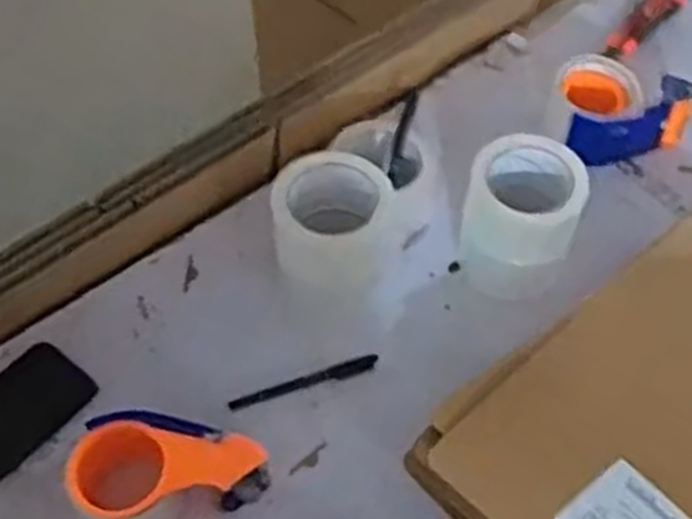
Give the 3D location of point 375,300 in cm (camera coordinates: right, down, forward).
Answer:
(3.1, 4.1, 97.4)

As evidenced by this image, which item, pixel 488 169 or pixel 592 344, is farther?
pixel 488 169

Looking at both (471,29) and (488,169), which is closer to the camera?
(488,169)

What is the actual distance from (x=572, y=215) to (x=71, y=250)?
46.8 cm

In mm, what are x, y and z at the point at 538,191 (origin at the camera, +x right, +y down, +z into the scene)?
(179, -63, 902)

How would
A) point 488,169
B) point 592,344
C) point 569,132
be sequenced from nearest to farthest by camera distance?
1. point 592,344
2. point 488,169
3. point 569,132

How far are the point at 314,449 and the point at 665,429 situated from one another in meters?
0.310

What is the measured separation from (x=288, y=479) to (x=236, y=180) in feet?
1.043

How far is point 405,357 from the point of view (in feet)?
3.069

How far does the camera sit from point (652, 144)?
1078 mm

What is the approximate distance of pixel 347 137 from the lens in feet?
3.345

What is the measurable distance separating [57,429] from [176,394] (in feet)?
0.350

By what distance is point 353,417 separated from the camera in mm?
898

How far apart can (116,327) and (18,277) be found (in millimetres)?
98

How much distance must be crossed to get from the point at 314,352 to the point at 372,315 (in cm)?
8.6

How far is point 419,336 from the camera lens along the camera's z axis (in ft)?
3.117

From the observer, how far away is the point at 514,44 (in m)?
1.196

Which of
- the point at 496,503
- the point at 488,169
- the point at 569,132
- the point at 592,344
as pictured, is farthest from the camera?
the point at 569,132

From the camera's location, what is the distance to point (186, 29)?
111.58 inches

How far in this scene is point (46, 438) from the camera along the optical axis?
2.904 ft

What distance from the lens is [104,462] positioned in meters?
0.804

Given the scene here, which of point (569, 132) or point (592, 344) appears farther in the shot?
point (569, 132)

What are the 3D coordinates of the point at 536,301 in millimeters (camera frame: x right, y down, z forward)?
(186, 41, 939)
